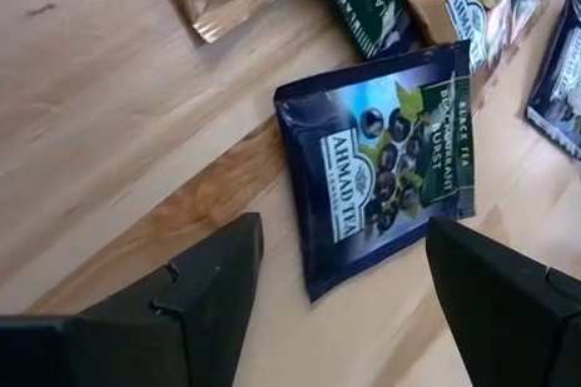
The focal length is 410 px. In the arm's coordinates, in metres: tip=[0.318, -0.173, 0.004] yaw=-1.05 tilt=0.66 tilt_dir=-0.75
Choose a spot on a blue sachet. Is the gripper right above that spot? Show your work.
Blue sachet: at (376, 167)
Where the gripper would land: (335, 229)
Error right in the picture ~ 0.013 m
Error up in the picture ~ 0.017 m
Picture right, in the arm's axes = (cos(yaw), sin(yaw)) = (cos(-1.05), sin(-1.05)) = (0.498, -0.867)
Picture up, in the arm's axes = (-sin(yaw), cos(yaw)) = (0.867, 0.498)
Move = error right * picture right + error up * picture up = 0.013 * (0.498, -0.867) + 0.017 * (0.867, 0.498) = (0.021, -0.003) m
Goal = tip + move = (0.318, -0.173) + (0.021, -0.003) = (0.339, -0.176) m
Distance to move = sqrt(0.021**2 + (-0.003)**2) = 0.021 m
Lined up (within 0.02 m)? 0.021 >= 0.02, so no
